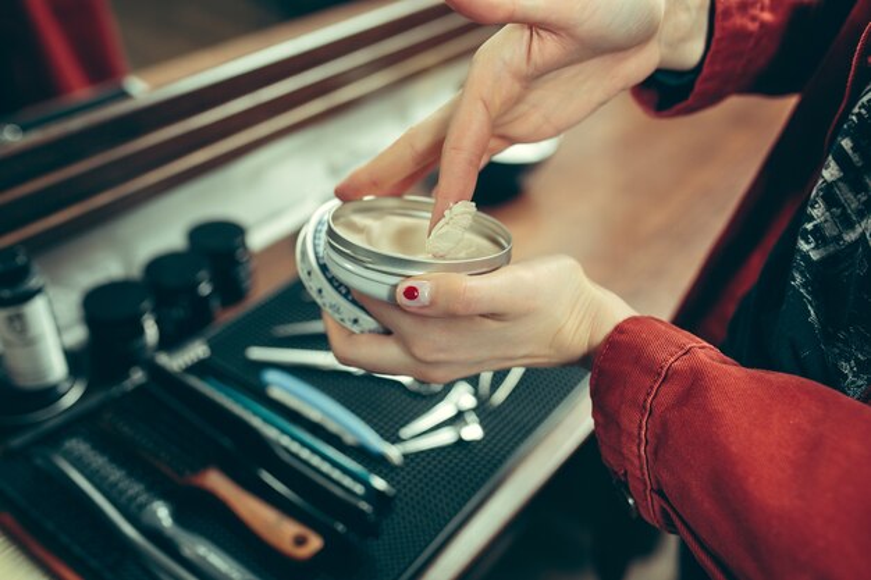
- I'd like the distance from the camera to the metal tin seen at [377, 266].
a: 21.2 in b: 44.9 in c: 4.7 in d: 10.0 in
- a
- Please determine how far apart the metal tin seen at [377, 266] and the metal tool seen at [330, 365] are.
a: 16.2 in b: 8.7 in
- b
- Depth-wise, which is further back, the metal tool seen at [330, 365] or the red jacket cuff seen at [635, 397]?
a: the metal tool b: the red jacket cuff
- a
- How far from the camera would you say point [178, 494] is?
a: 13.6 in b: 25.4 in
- b
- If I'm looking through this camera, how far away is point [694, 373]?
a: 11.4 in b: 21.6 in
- b
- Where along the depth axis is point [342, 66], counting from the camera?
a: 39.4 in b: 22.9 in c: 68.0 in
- a
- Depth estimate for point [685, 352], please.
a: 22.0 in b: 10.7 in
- a
